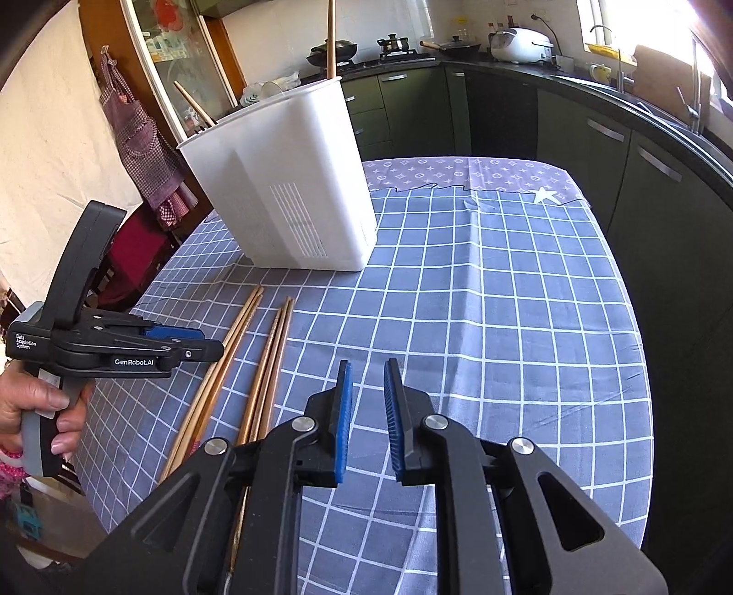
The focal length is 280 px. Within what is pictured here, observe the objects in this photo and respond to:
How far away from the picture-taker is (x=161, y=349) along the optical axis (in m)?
0.15

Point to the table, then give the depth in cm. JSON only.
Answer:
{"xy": [504, 298], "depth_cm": 19.5}

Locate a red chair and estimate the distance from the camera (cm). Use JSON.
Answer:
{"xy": [137, 247], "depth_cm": 101.1}

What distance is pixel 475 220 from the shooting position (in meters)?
0.26

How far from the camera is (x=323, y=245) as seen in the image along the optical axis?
0.23 metres

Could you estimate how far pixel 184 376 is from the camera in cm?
22.1

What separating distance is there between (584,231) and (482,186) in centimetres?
13.3

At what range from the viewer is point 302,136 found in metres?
0.15

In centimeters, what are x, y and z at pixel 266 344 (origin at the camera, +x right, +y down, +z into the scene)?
(-7.9, 3.4, 21.7)

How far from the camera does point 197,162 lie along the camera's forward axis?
0.599 feet

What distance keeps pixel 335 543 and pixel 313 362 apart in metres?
0.13

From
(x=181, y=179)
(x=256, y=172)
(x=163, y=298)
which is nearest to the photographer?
(x=256, y=172)

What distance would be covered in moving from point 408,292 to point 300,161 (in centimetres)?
12.7

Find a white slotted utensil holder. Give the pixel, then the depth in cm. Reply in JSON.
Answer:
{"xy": [293, 182], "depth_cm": 18.3}

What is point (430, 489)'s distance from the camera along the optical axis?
0.13 meters

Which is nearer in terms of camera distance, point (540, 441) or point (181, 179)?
point (540, 441)

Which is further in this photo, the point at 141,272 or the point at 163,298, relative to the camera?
the point at 141,272

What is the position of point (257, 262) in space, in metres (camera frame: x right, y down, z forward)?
(-0.113, -0.042, 0.283)

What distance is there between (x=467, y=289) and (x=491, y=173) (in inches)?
8.16

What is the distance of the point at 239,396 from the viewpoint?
0.20 meters
